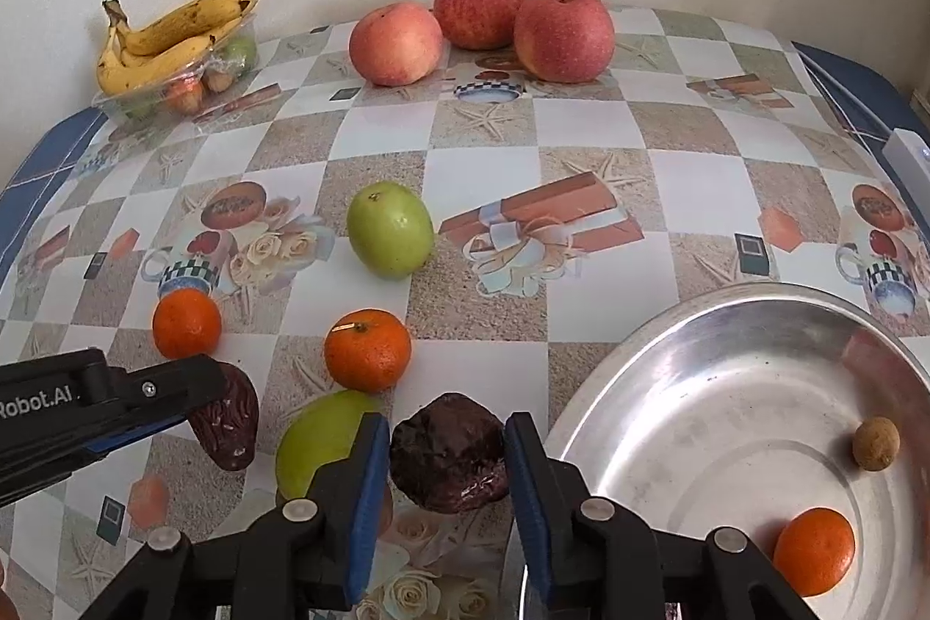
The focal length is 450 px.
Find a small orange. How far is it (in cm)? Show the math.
Location: (368, 344)
Endpoints: (324, 350), (411, 350)
Apparent size = 411 − 324 = 87 px
Actual size ≈ 3.6 cm
Depth = focal length × actual size ÷ apparent size = 450 × 3.6 ÷ 87 = 18.6 cm
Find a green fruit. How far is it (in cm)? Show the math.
Location: (388, 221)
Endpoints: (364, 188), (415, 269)
Apparent size = √((415 − 364)² + (269 − 188)²) = 96 px
Actual size ≈ 4.4 cm
Depth = focal length × actual size ÷ apparent size = 450 × 4.4 ÷ 96 = 20.6 cm
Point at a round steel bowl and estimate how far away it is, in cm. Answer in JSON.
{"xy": [727, 410], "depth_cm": 16.5}
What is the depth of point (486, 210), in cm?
23.7
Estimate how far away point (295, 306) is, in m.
0.229
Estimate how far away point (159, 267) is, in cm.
26.2
